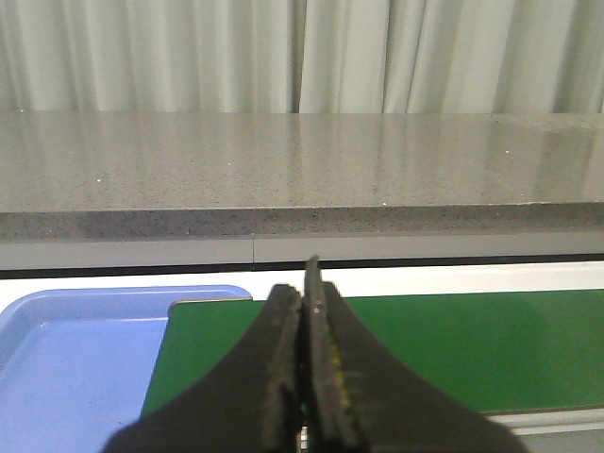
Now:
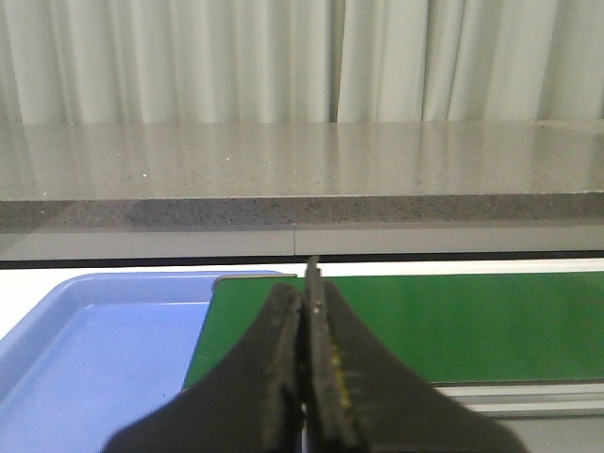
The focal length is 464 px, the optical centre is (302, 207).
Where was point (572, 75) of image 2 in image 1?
[526, 73]
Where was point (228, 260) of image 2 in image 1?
[187, 268]
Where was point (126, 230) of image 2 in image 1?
[81, 241]
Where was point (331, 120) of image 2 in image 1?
[294, 110]
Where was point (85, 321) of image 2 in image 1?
[40, 340]
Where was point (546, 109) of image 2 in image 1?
[501, 102]
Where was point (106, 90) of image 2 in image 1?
[57, 76]
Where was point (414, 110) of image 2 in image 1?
[375, 105]
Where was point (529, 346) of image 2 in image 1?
[466, 374]
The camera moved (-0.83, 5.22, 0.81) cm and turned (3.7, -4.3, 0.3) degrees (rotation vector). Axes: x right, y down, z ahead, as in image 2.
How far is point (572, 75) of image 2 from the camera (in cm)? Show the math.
Match in image 1: (526, 73)
Lens distortion: small
With the camera's turn undone = (526, 73) rotated by (-3.7, 4.3, -0.3) degrees = (566, 99)
Shift in y = 99 - 75 = 24 px
Pixels from centre = 99 - 207 = -108 px
Depth = (focal length * move down - pixels from centre * move ahead) / shift = (464 * 5.22 - (-108) * 0.81) / 24 = (2422.08 - (-87.48)) / 24 = 2509.56 / 24 = 104.6 cm
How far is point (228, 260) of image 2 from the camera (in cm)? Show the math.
Match in image 1: (187, 268)
Lens distortion: small
With the camera's turn undone = (187, 268) rotated by (-3.7, 4.3, -0.3) degrees = (223, 298)
Shift in y = 298 - 260 = 38 px
Pixels from centre = 298 - 207 = 91 px
Depth = (focal length * move down - pixels from centre * move ahead) / shift = (464 * 5.22 - 91 * 0.81) / 38 = (2422.08 - 73.71) / 38 = 2348.37 / 38 = 61.8 cm
